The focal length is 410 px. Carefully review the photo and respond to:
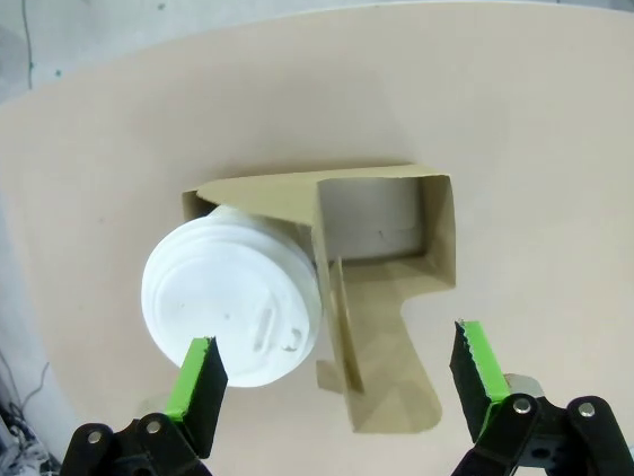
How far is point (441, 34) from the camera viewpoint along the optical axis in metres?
0.323

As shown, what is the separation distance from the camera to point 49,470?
1.381 metres

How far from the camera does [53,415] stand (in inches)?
54.22

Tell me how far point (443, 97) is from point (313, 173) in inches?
5.30

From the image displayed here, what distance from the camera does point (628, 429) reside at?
1.384 feet

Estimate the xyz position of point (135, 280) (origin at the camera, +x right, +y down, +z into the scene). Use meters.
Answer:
(-0.175, 0.041, 0.368)

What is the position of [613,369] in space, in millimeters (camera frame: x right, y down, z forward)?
(368, 166, 397)

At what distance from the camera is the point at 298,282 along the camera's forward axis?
18.9 cm

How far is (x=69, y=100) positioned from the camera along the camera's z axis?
0.332 metres

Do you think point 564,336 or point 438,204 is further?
point 564,336

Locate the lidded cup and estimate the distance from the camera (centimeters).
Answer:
[231, 300], 19.0 centimeters

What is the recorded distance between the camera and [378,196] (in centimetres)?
35.3

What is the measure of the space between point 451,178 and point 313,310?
0.218 meters

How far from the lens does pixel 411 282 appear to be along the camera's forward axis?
350mm

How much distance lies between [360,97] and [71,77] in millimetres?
279

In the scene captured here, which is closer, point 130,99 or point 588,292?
point 130,99

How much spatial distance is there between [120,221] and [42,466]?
182.3 centimetres

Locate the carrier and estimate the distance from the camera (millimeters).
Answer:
(403, 238), 360 millimeters
